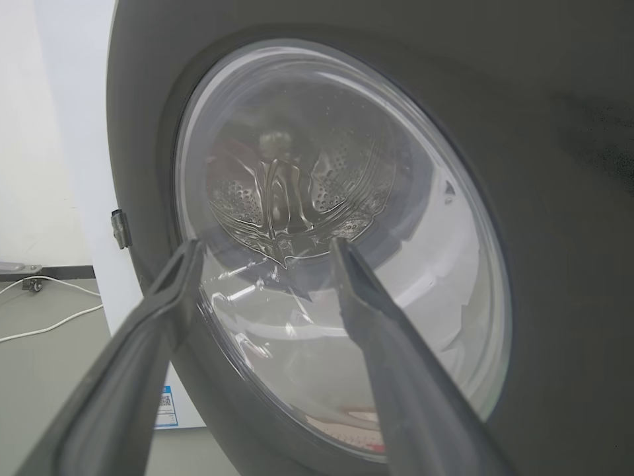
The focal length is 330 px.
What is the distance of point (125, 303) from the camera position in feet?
1.44

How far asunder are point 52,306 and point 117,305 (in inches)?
27.25

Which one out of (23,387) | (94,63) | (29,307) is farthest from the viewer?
(29,307)

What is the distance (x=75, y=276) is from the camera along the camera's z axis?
100.8 cm

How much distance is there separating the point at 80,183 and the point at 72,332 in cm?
66.7

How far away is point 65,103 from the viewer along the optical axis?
12.65 inches

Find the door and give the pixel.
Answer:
[579, 265]

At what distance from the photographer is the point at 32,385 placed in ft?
2.13

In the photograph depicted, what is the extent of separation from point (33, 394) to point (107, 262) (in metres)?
0.51

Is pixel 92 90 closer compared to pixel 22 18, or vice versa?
pixel 92 90

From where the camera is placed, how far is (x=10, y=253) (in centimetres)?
92.3

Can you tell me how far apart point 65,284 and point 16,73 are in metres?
0.65

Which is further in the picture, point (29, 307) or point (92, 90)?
point (29, 307)

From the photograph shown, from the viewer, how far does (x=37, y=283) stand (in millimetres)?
944

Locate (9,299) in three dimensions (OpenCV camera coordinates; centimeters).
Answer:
(-97.0, 20.0, 89.2)

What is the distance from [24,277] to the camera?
0.94 meters

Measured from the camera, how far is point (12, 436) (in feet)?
1.79

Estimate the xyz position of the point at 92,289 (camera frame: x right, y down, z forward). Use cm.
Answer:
(-73.0, 17.0, 97.1)
